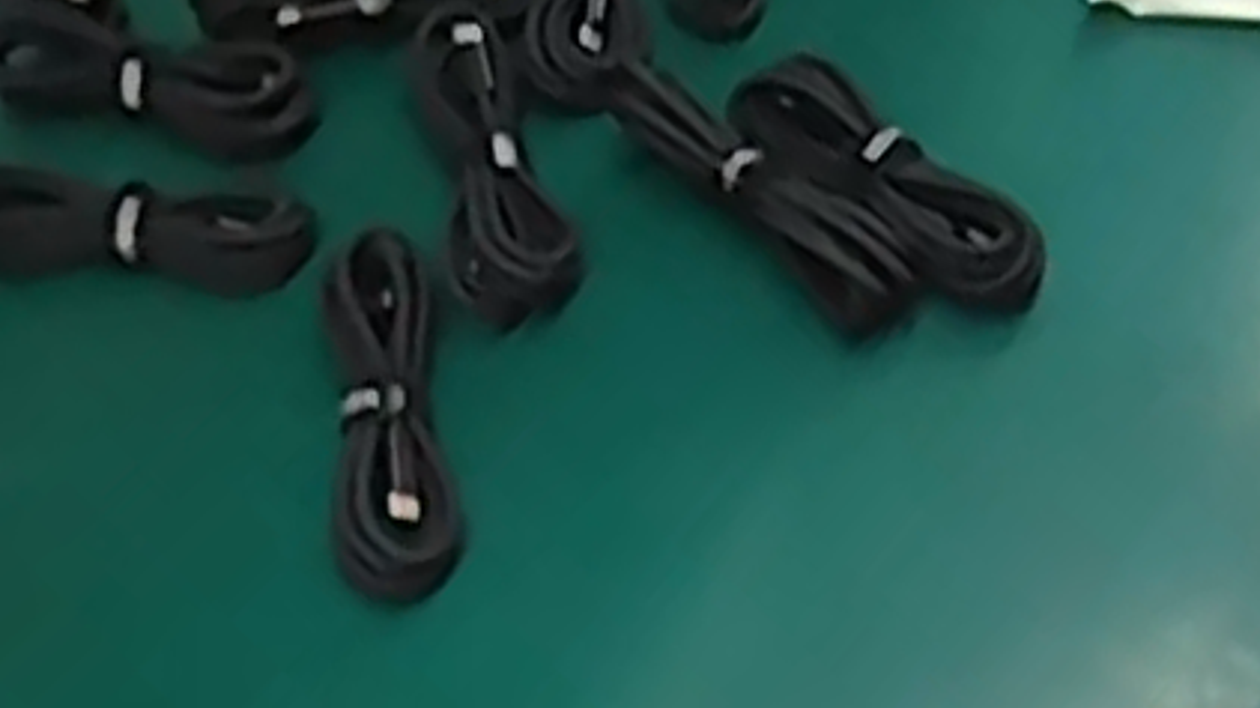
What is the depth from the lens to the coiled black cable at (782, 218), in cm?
49.8
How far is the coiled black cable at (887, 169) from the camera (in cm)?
50.8
